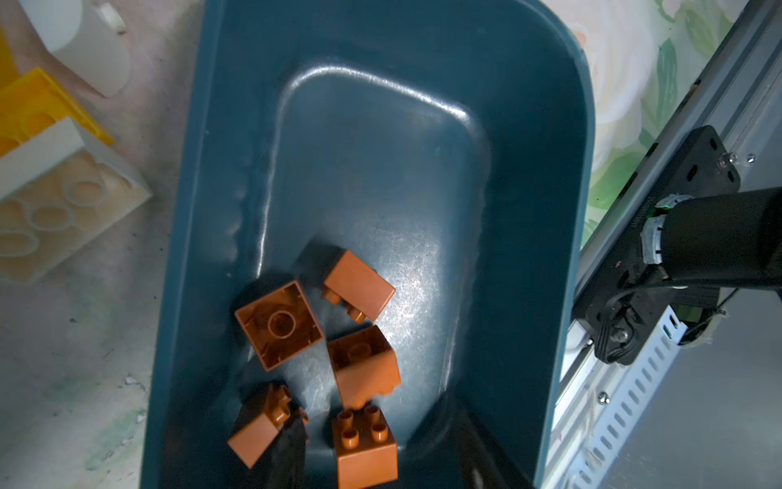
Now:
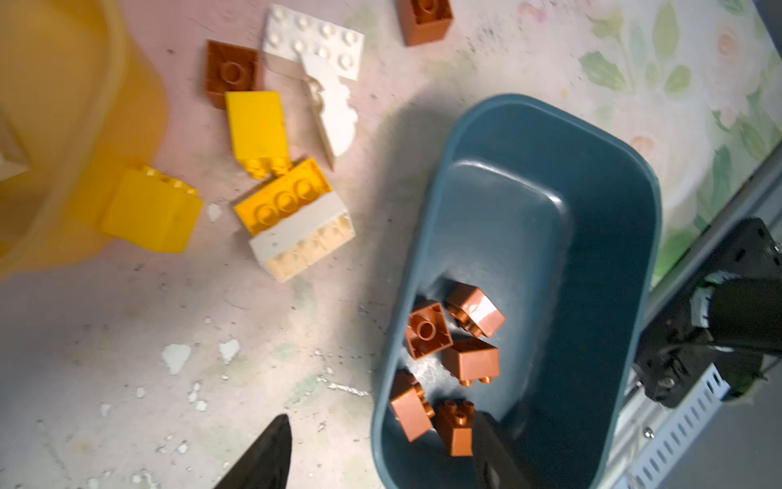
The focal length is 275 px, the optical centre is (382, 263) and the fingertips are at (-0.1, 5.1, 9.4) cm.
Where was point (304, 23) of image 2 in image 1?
out of view
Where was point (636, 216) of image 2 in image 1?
[561, 115]
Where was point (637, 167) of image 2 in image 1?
[554, 36]
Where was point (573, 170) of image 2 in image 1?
[475, 63]
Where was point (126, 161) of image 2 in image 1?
out of view
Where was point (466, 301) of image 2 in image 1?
[330, 276]
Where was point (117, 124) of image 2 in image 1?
out of view
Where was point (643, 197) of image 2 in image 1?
[567, 83]
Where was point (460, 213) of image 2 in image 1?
[325, 149]
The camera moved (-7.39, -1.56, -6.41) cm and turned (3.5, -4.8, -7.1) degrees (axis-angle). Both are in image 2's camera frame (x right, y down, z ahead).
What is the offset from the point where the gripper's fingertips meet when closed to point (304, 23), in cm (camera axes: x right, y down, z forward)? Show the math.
In image 1: out of view, so can't triangulate
Estimated depth ≈ 18.5 cm
Right of the camera ≈ -5.2 cm
Down from the camera ≈ -15.1 cm
Offset = (right, down, depth) - fingertips = (-5.2, -15.1, 18.5) - (-0.1, 5.1, 9.4) = (-5.1, -20.2, 9.1) cm
Is that point where the fingertips would close? no
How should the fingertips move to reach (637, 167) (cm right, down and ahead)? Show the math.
In image 1: (554, 36)
Lens distortion: small
Without the rotation = (554, 36) rotated by (-3.5, 4.8, 7.1) degrees = (606, 74)
Shift in y = 74 - 167 = -93 px
Pixels from centre = 74 - 263 = -189 px
Depth = (focal length × move down - pixels from centre × move ahead) / shift = (275 × (-1.56) - (-189) × (-6.41)) / (-93) = (-429 - 1211.49) / (-93) = -1640.49 / (-93) = 17.6 cm
Right of the camera ≈ 16.4 cm
Down from the camera ≈ -5.8 cm
Offset = (right, down, depth) - fingertips = (16.4, -5.8, 17.6) - (-0.1, 5.1, 9.4) = (16.5, -10.9, 8.2) cm
Is that point where the fingertips would close? no
